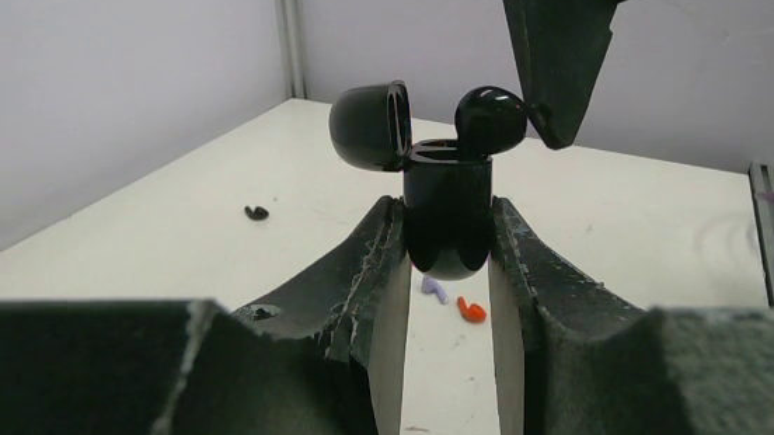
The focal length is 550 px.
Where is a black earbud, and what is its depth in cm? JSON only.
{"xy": [491, 115], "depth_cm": 12.1}
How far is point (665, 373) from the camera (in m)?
0.033
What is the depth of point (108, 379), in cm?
3.2
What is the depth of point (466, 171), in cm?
11.6
